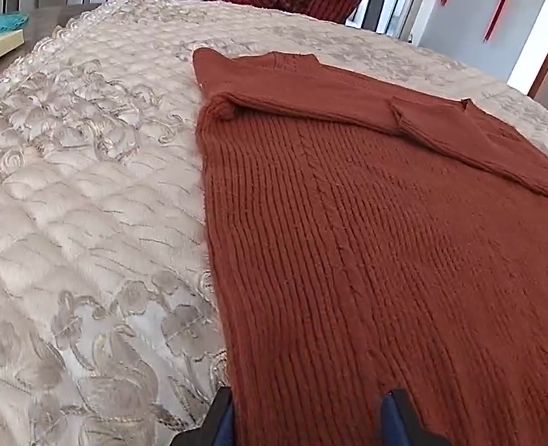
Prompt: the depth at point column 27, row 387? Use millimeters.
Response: 107

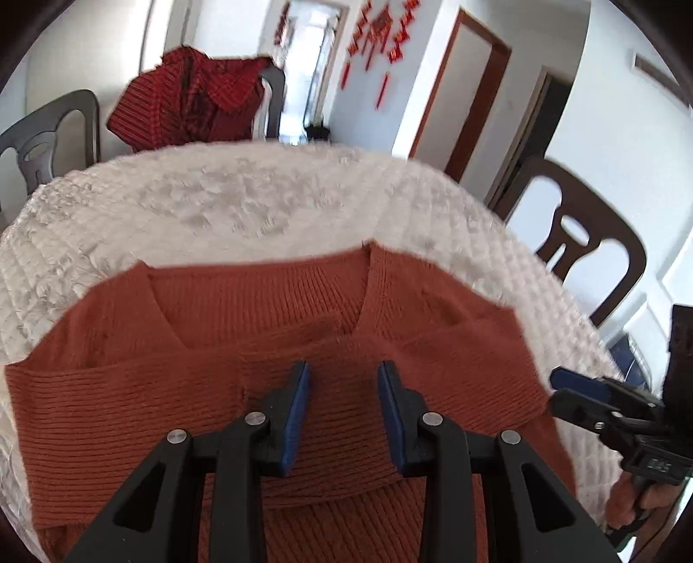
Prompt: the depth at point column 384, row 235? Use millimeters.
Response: 265

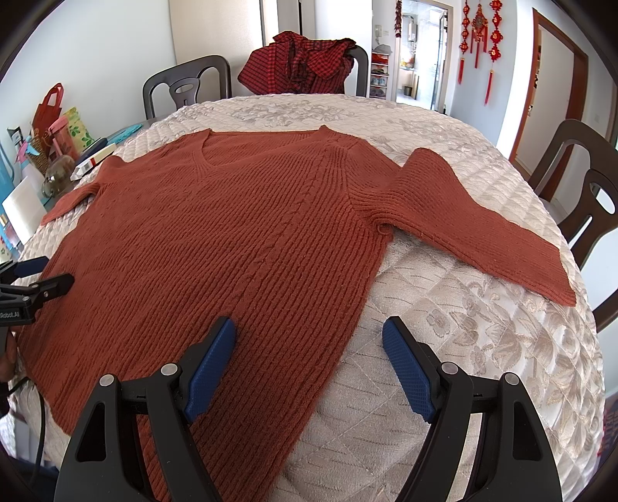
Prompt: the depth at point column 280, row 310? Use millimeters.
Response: 120

